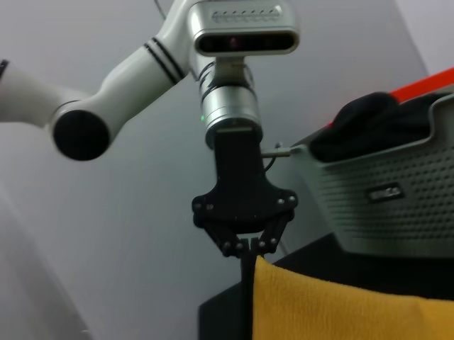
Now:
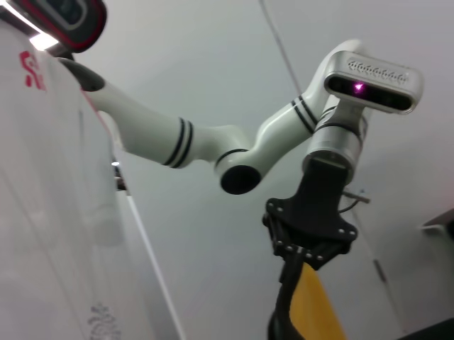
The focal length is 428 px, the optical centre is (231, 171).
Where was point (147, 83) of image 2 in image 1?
out of view
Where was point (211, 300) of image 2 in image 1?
[82, 251]
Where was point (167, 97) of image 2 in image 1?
[4, 23]
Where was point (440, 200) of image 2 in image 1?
[308, 127]
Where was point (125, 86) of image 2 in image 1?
out of view
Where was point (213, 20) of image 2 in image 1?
out of view
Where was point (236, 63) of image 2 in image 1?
out of view
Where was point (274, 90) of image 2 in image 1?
[132, 13]
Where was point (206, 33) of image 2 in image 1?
out of view
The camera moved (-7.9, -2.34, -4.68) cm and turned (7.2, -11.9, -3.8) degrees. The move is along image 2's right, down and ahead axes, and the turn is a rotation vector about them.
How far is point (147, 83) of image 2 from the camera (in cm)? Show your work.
Match in image 1: out of view, so can't triangulate
Depth by eye ≈ 88.0 cm
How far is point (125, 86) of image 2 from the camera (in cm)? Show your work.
Match in image 1: out of view, so can't triangulate
Depth by eye ≈ 88.6 cm
